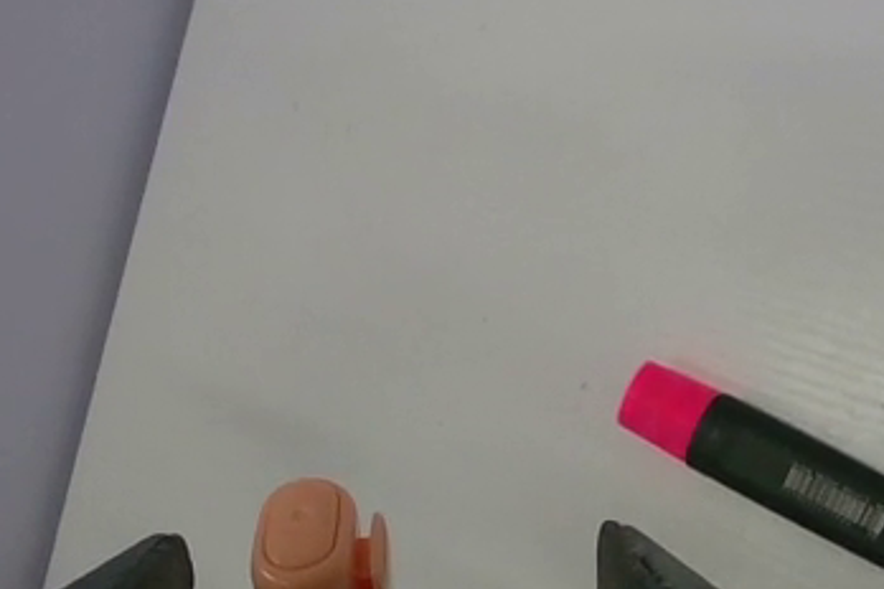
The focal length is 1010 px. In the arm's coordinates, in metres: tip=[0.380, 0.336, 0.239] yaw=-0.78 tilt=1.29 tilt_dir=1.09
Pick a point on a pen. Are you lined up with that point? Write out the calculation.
Pen: pixel (323, 587)
Where the gripper would land if lowered straight down: (391, 553)
Offset right in the picture ≈ 0.004 m
Offset up in the picture ≈ -0.007 m
Picture right, in the arm's axes = (cos(yaw), sin(yaw)) = (cos(-0.78), sin(-0.78)) = (0.711, -0.703)
Picture up, in the arm's axes = (-sin(yaw), cos(yaw)) = (0.703, 0.711)
Move = offset right × picture right + offset up × picture up = 0.004 × (0.711, -0.703) + (-0.007) × (0.703, 0.711) = (-0.002, -0.008) m
New position = tip + move = (0.380, 0.336) + (-0.002, -0.008) = (0.378, 0.328) m
Length of the move = √((-0.002)² + (-0.008)²) = 0.008 m
Lined up (within 0.02 m)? 0.008 < 0.02, so yes
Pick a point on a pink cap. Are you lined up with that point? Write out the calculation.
Pink cap: pixel (661, 410)
Where the gripper would land if lowered straight down: (391, 553)
Offset right in the picture ≈ -0.069 m (measured in the arm's xy plane; from this camera angle, the point appears right of the landing spot)
Offset up in the picture ≈ 0.077 m
Picture right, in the arm's axes = (cos(yaw), sin(yaw)) = (cos(-0.78), sin(-0.78)) = (0.711, -0.703)
Picture up, in the arm's axes = (-sin(yaw), cos(yaw)) = (0.703, 0.711)
Move = offset right × picture right + offset up × picture up = -0.069 × (0.711, -0.703) + 0.077 × (0.703, 0.711) = (0.005, 0.103) m
New position = tip + move = (0.380, 0.336) + (0.005, 0.103) = (0.385, 0.439) m
Length of the move = √(0.005² + 0.103²) = 0.103 m
Lined up (within 0.02 m)? 0.103 ≥ 0.02, so no
